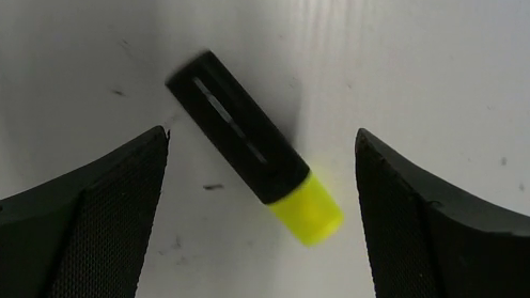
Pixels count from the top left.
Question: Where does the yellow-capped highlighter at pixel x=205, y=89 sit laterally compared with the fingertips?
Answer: Left 0.023 m.

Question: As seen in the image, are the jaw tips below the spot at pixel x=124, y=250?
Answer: No.

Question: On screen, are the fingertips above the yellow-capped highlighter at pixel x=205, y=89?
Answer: No.

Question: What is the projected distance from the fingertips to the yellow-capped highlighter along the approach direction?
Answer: ~0.027 m.

